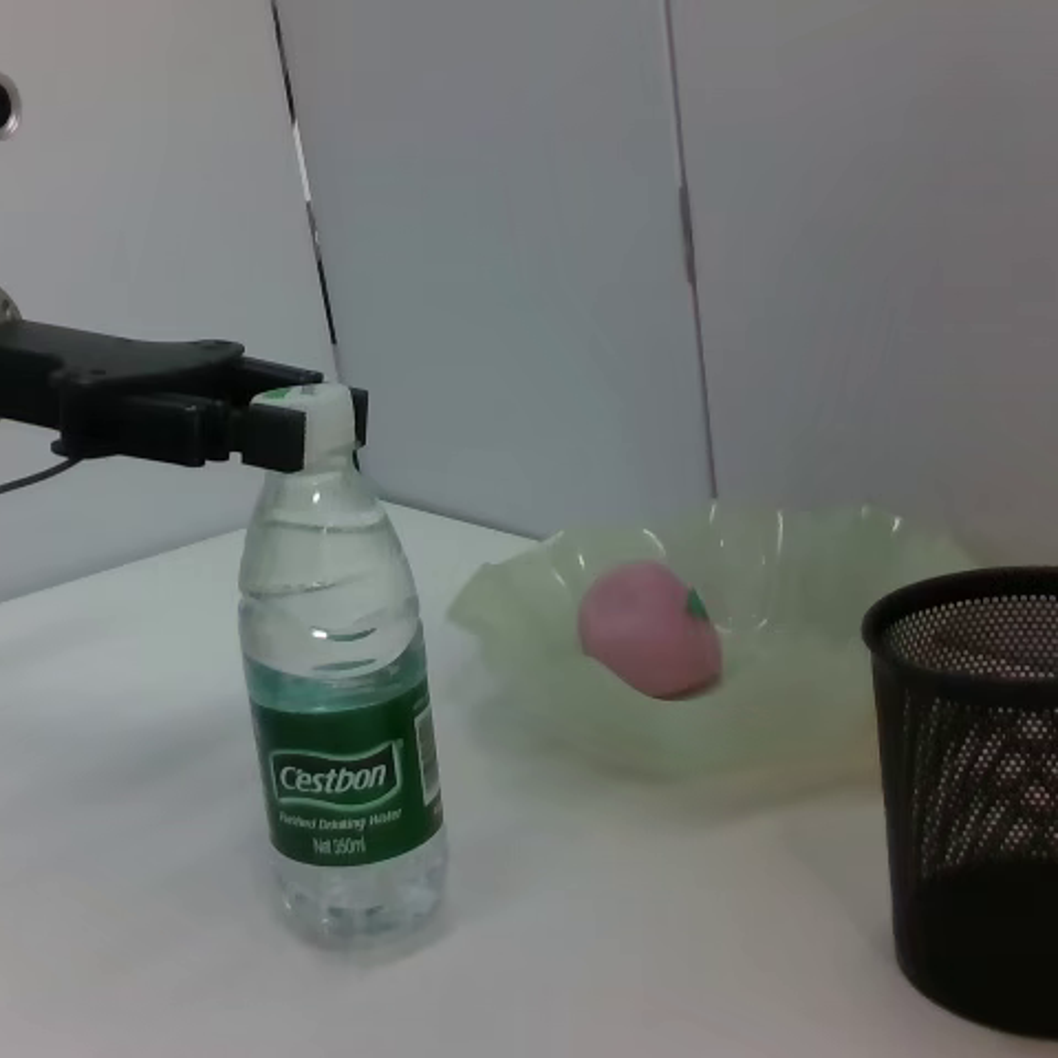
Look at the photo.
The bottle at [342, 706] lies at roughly 41.9 centimetres from the camera.
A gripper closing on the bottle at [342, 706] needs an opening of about 5.8 centimetres.
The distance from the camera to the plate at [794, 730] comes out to 53.0 centimetres.
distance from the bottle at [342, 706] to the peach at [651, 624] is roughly 20.7 centimetres
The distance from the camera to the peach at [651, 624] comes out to 57.9 centimetres.
